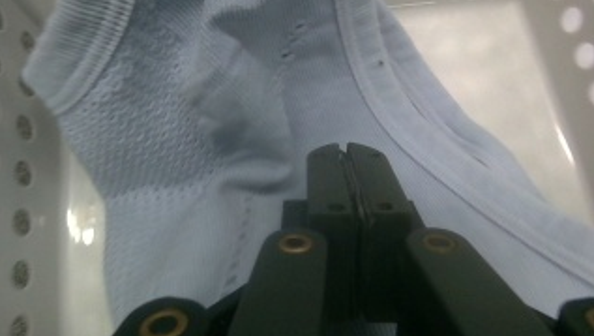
What's the range from the camera to the surface at (270, 327)?
=> 5.5 cm
Next: the surface at (253, 291) or the surface at (10, 265), which is closer to the camera?
=> The surface at (253, 291)
Depth reading at the surface at (467, 226)?
=> 10.9 cm
How far back from the lens is the surface at (362, 64)?
=> 12.3 cm
How far back from the lens is the surface at (212, 4)?
=> 9.6 cm
Compute the depth of the surface at (34, 38) in camera coordinates.
=> 13.9 cm
Tell me the distance between the surface at (467, 226) and the surface at (253, 291).
=> 7.1 cm
